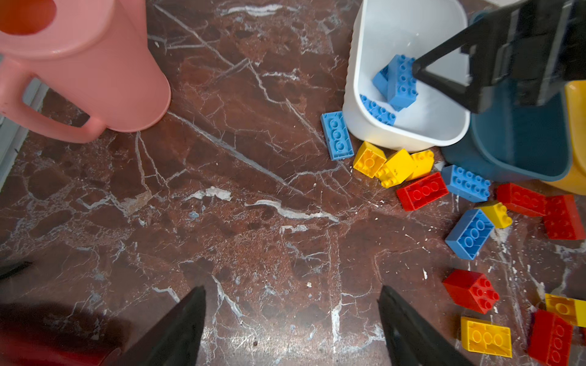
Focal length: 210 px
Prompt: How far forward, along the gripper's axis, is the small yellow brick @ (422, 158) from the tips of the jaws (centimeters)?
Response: 20.6 centimeters.

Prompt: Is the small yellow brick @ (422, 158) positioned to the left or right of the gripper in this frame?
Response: Right.

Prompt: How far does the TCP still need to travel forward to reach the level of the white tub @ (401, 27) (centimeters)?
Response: 37.5 centimeters.

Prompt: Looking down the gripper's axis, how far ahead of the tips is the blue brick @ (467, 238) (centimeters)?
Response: 16.1 centimeters.

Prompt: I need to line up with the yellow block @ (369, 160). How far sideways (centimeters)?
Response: 10.8 centimeters right.

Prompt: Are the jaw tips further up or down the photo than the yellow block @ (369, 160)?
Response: Down.

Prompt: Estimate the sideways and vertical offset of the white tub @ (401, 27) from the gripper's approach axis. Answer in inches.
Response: 7.7 inches right, 6.0 inches up.

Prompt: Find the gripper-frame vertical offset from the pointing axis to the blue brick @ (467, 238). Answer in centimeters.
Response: 10.8 centimeters down.

